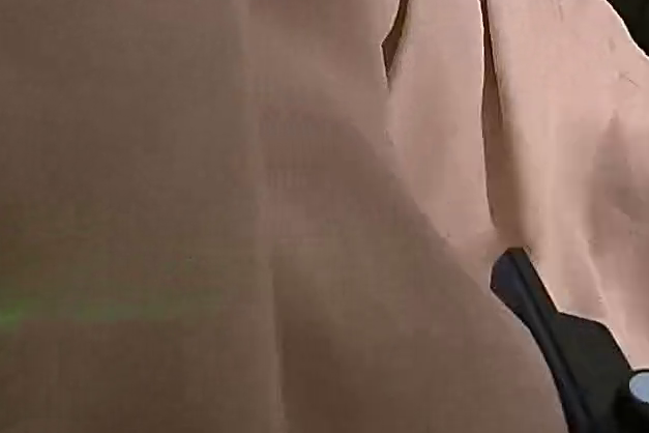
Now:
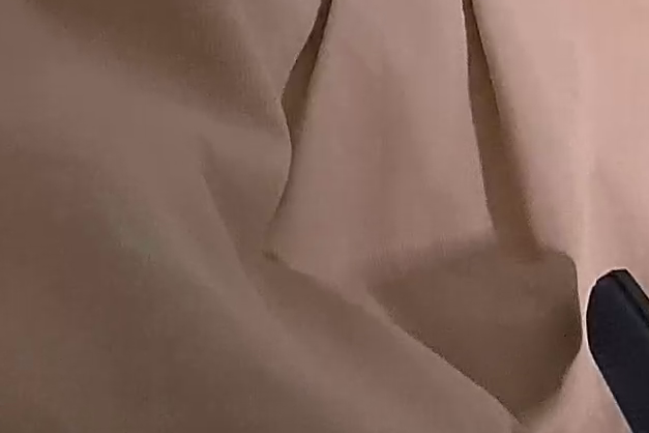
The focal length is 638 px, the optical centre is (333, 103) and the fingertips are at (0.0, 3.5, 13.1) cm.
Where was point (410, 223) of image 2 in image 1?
[445, 194]
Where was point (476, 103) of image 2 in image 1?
[486, 118]
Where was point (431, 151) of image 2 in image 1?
[458, 145]
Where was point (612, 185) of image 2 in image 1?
[560, 206]
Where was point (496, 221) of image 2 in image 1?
[492, 211]
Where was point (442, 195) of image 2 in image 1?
[463, 178]
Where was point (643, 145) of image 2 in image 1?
[579, 180]
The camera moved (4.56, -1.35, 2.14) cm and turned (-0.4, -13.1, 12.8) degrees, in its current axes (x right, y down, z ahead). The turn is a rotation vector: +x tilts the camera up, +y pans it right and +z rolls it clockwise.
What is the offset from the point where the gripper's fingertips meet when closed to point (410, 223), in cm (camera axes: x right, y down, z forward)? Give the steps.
In image 1: (445, 194)
Lens distortion: small
Without the rotation = (445, 194) rotated by (0.4, 13.1, -12.8) degrees = (622, 150)
Disparity in x = 622 - 410 = 212 px
Pixels from centre = 622 - 333 = 289 px
Depth = (focal length × move right - pixels from centre × move ahead) / disparity = (638 × 4.56 - 289 × 2.14) / 212 = (2909.28 - 618.46) / 212 = 2290.82 / 212 = 10.8 cm
Right of the camera = (x - centre x) × depth / focal length = (410 - 333) × 10.8 / 638 = 1.3 cm
Down from the camera = (y - centre y) × depth / focal length = (223 - 103) × 10.8 / 638 = 2.0 cm
From the fingertips = (right, down, depth) - fingertips = (1.3, 2.0, 10.8) - (0.0, 3.5, 13.1) = (1.3, -1.5, -2.3) cm
Between the fingers? no
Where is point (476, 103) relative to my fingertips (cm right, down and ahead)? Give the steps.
In image 1: (486, 118)
Lens distortion: small
Without the rotation = (486, 118) rotated by (0.4, 13.1, -12.8) degrees = (650, 60)
Disparity in x = 650 - 476 = 174 px
Pixels from centre = 650 - 333 = 317 px
Depth = (focal length × move right - pixels from centre × move ahead) / disparity = (638 × 4.56 - 317 × 2.14) / 174 = (2909.28 - 678.38) / 174 = 2230.9 / 174 = 12.8 cm
Right of the camera = (x - centre x) × depth / focal length = (476 - 333) × 12.8 / 638 = 2.9 cm
Down from the camera = (y - centre y) × depth / focal length = (103 - 103) × 12.8 / 638 = 0.0 cm
From the fingertips = (right, down, depth) - fingertips = (2.9, 0.0, 12.8) - (0.0, 3.5, 13.1) = (2.9, -3.5, -0.3) cm
Between the fingers? no
